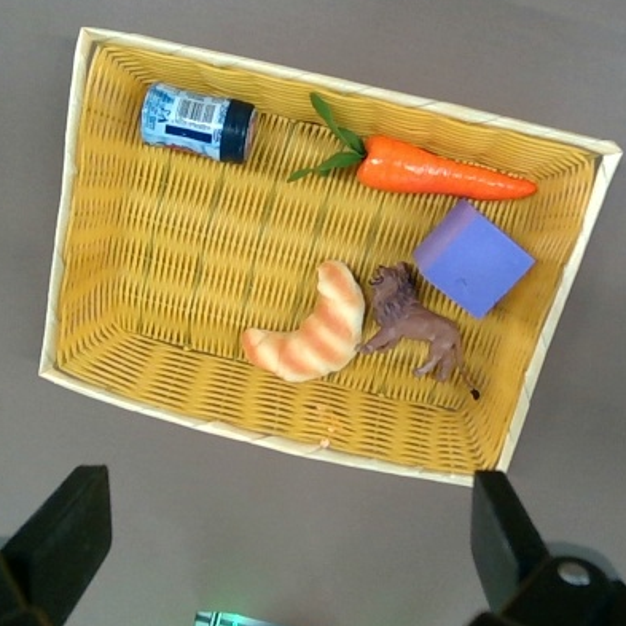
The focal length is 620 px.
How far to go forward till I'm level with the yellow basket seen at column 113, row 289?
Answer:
14.7 in
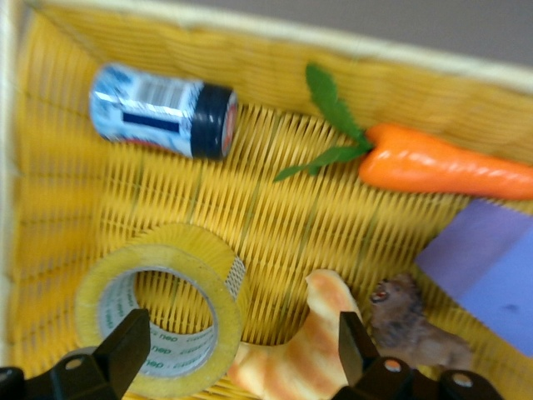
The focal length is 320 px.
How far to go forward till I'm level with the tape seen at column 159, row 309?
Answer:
3.7 in
